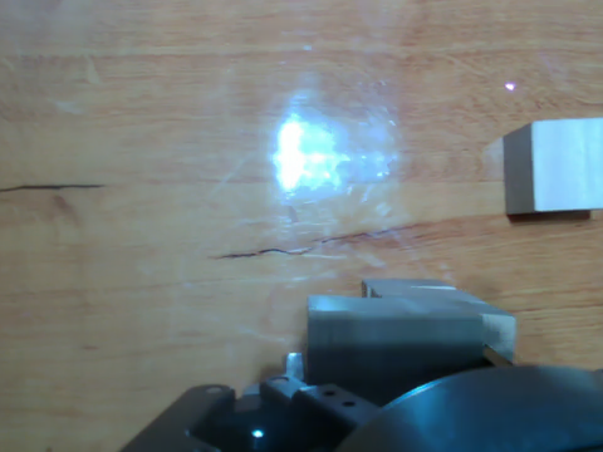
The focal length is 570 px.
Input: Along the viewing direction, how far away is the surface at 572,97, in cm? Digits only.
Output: 43.9
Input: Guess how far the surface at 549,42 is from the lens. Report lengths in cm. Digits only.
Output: 44.0
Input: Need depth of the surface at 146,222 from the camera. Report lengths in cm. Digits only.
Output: 44.6
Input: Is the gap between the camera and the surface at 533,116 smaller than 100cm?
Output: Yes.
